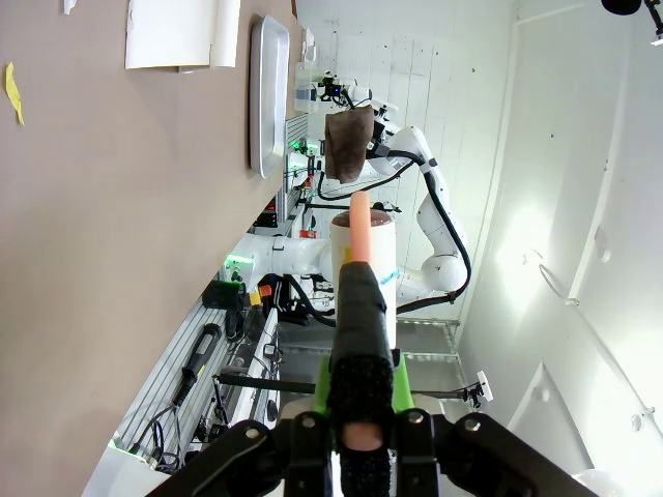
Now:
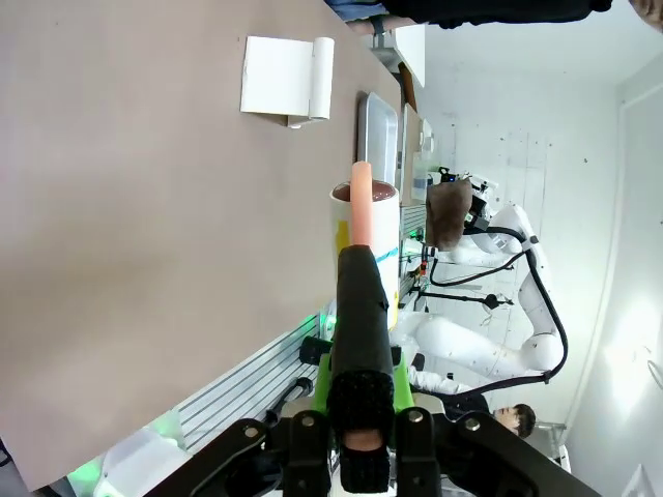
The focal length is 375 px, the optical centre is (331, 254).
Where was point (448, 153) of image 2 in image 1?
[328, 60]
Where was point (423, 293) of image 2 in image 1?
[309, 205]
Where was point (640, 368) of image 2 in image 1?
[532, 270]
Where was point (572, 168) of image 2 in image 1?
[458, 77]
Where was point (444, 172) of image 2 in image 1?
[329, 83]
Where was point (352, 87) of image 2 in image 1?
[246, 12]
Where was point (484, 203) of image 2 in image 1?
[382, 127]
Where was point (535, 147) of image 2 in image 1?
[420, 55]
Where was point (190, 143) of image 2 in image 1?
[68, 130]
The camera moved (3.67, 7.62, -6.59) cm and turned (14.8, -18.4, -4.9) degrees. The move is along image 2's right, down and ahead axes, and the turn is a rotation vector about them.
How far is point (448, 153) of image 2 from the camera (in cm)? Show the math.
In image 1: (328, 60)
Lens distortion: too large to triangulate
Depth: about 368.0 cm
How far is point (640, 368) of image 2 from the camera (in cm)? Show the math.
In image 1: (532, 270)
Lens distortion: too large to triangulate
Depth: about 204.9 cm
